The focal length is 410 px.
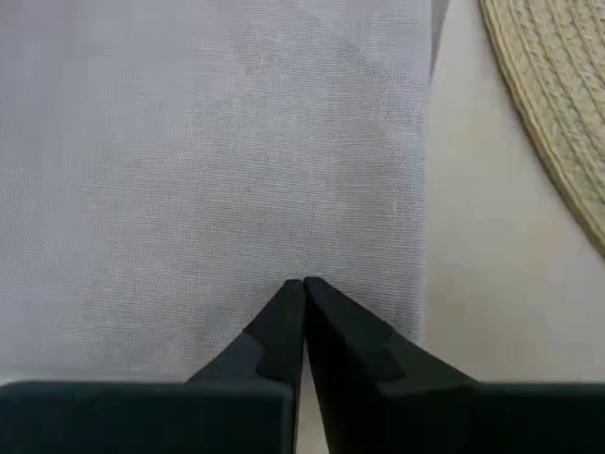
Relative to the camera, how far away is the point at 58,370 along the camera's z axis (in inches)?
3.88

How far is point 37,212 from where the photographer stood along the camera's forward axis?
0.10m

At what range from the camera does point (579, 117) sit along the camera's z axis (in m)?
0.11

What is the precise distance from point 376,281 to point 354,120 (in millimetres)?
41

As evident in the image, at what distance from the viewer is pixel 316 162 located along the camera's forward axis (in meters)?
0.10

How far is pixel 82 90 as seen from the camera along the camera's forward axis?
0.330ft

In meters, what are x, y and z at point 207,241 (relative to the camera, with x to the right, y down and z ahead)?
(-0.024, 0.004, 0.102)

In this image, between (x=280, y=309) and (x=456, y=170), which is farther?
(x=456, y=170)

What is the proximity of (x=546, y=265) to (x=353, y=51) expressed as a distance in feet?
0.24

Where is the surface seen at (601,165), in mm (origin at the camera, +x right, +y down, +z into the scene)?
(74, -15, 108)

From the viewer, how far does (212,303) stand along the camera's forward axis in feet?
0.33

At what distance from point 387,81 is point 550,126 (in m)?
0.04

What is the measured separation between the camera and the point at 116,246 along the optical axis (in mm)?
100

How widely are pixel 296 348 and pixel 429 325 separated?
1.93 inches

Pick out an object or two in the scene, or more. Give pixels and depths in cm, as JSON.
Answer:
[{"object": "beige napkin", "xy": [189, 177], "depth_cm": 10.2}, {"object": "placemat", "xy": [586, 139], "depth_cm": 10.7}]

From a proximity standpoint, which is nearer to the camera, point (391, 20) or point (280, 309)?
point (280, 309)

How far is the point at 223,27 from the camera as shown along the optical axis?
0.10 meters
